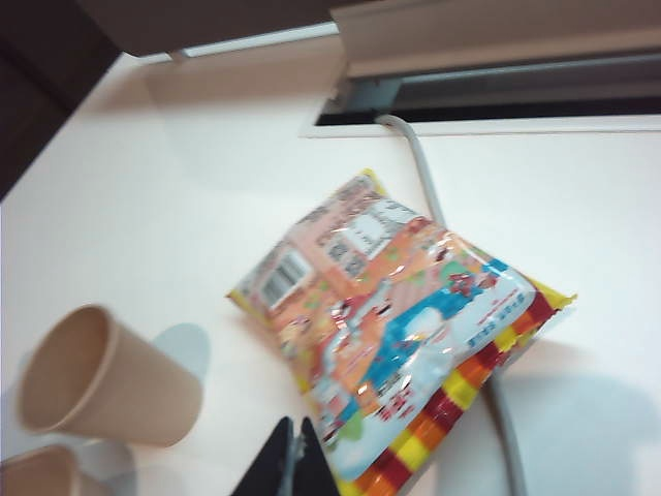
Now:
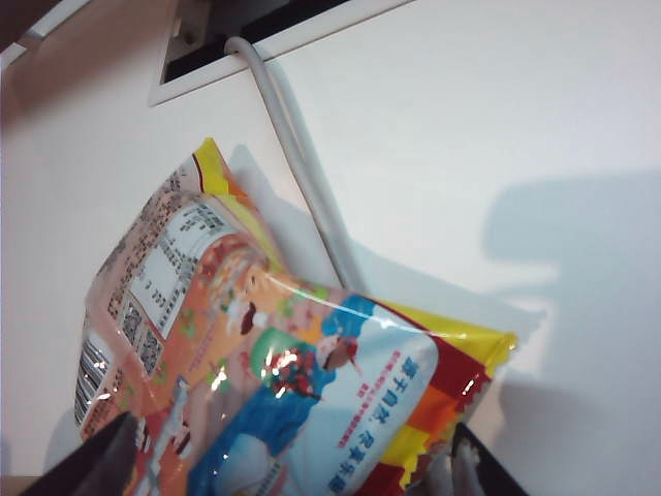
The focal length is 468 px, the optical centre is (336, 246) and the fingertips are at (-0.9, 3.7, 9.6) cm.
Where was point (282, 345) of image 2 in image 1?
[458, 270]
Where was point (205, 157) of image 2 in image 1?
[372, 177]
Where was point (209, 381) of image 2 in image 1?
[409, 280]
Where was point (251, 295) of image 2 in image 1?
[447, 243]
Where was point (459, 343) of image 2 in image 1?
[545, 294]
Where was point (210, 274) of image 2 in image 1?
[414, 231]
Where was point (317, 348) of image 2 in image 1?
[476, 276]
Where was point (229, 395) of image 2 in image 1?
[422, 288]
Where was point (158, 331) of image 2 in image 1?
[364, 256]
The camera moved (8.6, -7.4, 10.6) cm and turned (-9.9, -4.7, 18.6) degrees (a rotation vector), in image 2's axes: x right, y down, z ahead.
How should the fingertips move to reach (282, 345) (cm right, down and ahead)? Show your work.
Match in image 1: (458, 270)
Lens distortion: small
Without the rotation = (458, 270) rotated by (9.9, 4.7, -18.6) degrees = (489, 141)
Parallax in x = 489 − 282 = 207 px
Pixels from centre = 489 − 336 = 153 px
Depth = (focal length × move right − pixels from centre × move ahead) / parallax = (468 × 8.6 − 153 × 10.6) / 207 = (4024.8 − 1621.8) / 207 = 2403 / 207 = 11.6 cm
Right of the camera = (x − centre x) × depth / focal length = (282 − 336) × 11.6 / 468 = -1.3 cm
Down from the camera = (y − centre y) × depth / focal length = (345 − 246) × 11.6 / 468 = 2.5 cm
Offset = (right, down, depth) − fingertips = (-1.3, 2.5, 11.6) − (-0.9, 3.7, 9.6) = (-0.4, -1.2, 2.0) cm
If I closed now, would that point be between the fingertips? no
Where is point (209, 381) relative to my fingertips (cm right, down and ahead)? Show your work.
Match in image 1: (409, 280)
Lens distortion: small
Without the rotation = (409, 280) rotated by (9.9, 4.7, -18.6) degrees = (443, 168)
Parallax in x = 443 − 209 = 234 px
Pixels from centre = 443 − 336 = 107 px
Depth = (focal length × move right − pixels from centre × move ahead) / parallax = (468 × 8.6 − 107 × 10.6) / 234 = (4024.8 − 1134.2) / 234 = 2890.6 / 234 = 12.4 cm
Right of the camera = (x − centre x) × depth / focal length = (209 − 336) × 12.4 / 468 = -3.4 cm
Down from the camera = (y − centre y) × depth / focal length = (381 − 246) × 12.4 / 468 = 3.6 cm
Offset = (right, down, depth) − fingertips = (-3.4, 3.6, 12.4) − (-0.9, 3.7, 9.6) = (-2.5, -0.1, 2.8) cm
If I closed now, would that point be between the fingertips? no
